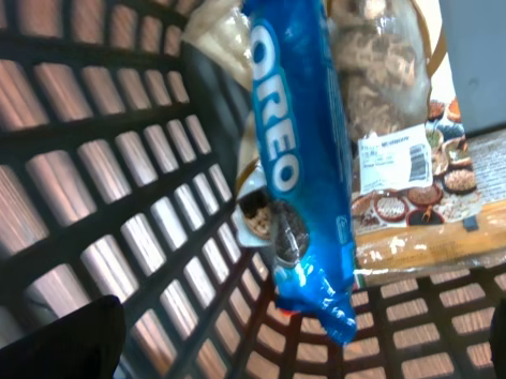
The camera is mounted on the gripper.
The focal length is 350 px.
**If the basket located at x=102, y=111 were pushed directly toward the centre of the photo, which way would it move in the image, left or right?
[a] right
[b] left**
[a]

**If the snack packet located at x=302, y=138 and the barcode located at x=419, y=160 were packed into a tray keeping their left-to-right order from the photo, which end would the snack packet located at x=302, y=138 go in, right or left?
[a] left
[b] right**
[a]

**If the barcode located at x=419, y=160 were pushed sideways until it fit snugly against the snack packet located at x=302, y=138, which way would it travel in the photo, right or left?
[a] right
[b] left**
[b]

